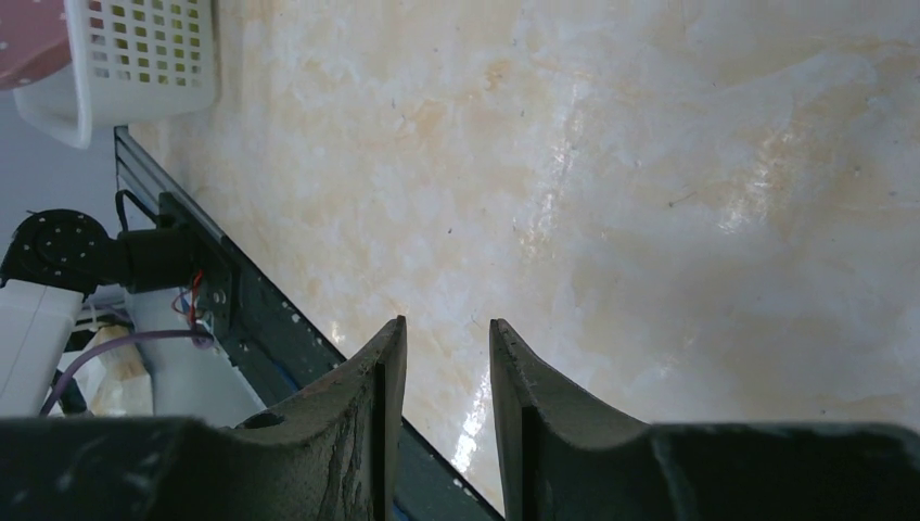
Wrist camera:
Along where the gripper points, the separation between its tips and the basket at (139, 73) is 24 cm.
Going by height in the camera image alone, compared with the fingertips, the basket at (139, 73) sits higher.
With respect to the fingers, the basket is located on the left.
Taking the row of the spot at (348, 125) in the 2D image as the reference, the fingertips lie below it.
